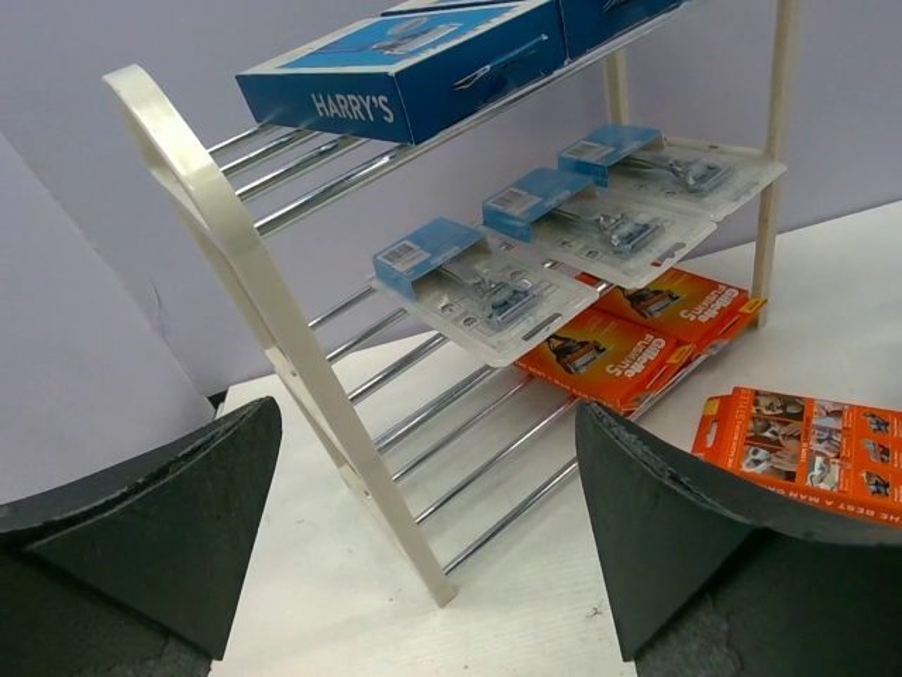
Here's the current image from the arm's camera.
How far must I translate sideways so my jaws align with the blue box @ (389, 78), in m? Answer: 0.024 meters to the left
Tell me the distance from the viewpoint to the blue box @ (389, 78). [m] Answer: 0.247 meters
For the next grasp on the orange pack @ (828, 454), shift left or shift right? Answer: right
